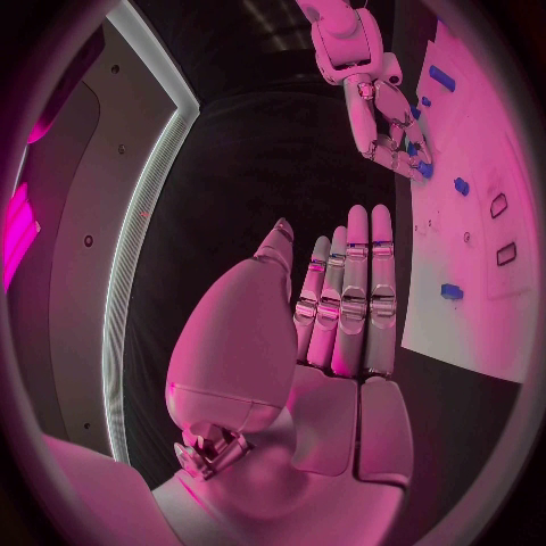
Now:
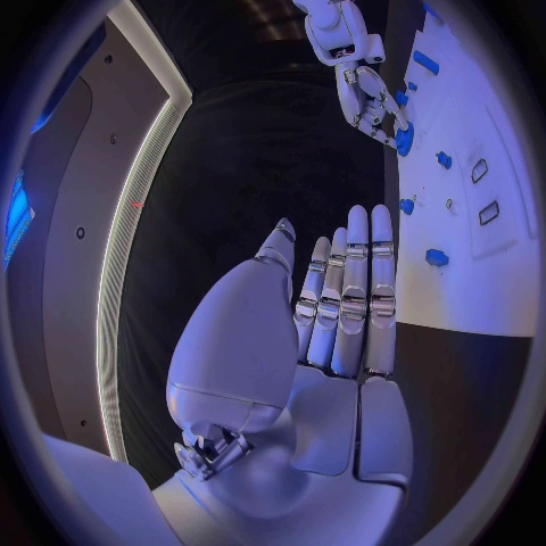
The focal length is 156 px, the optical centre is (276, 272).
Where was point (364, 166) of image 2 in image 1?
[372, 178]
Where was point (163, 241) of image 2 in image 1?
[170, 252]
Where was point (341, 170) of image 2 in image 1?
[349, 182]
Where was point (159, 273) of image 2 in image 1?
[166, 284]
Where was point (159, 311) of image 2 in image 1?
[166, 321]
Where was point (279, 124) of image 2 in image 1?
[286, 136]
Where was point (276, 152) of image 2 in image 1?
[284, 165]
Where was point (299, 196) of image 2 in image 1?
[307, 210]
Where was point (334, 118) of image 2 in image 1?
[342, 129]
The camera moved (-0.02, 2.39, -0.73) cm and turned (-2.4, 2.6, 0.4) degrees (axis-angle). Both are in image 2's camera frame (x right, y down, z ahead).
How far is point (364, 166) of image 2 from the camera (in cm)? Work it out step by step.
In image 1: (372, 178)
Lens distortion: too large to triangulate
Depth by eye ≈ 56.8 cm
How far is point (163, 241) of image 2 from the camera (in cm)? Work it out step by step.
In image 1: (170, 252)
Lens distortion: too large to triangulate
Depth by eye ≈ 85.6 cm
